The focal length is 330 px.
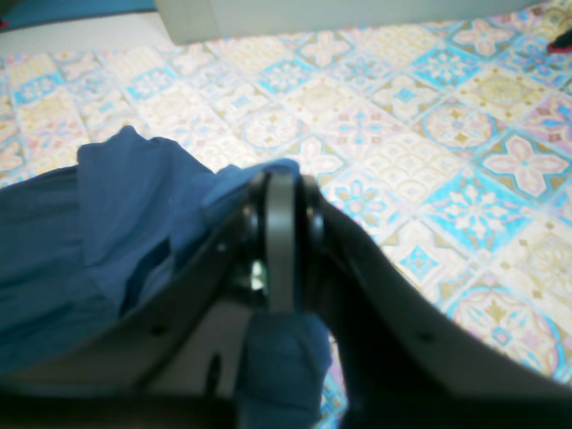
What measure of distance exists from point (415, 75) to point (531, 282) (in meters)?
0.327

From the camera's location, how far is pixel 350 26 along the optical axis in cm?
57.0

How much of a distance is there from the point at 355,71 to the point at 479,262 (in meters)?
0.340

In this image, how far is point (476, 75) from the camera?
46.1 cm

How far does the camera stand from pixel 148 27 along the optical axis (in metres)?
0.680

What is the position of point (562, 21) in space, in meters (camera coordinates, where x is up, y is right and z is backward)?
(0.305, 0.436, -0.506)

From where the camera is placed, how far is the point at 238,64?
1.834 feet

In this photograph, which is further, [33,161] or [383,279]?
[33,161]

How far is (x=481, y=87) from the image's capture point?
447 mm

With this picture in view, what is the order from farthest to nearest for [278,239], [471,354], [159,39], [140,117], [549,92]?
[159,39] > [140,117] > [549,92] > [278,239] > [471,354]

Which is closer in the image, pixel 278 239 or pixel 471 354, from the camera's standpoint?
pixel 471 354

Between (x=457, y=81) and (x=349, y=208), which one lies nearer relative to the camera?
(x=349, y=208)

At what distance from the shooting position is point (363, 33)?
0.561m

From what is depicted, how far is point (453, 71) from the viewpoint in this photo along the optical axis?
0.473 m

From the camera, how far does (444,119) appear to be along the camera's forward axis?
0.422 meters

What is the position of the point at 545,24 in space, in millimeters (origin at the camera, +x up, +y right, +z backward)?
(300, 409, -506)

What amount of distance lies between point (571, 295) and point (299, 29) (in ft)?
1.805

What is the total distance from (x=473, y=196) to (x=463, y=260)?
0.080 m

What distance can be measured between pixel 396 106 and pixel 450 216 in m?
0.185

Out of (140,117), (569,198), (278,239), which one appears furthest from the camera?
(140,117)

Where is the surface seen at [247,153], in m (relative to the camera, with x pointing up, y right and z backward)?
(0.082, -0.052, -0.438)

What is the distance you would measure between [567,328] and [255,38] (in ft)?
1.994

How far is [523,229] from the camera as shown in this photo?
0.323m
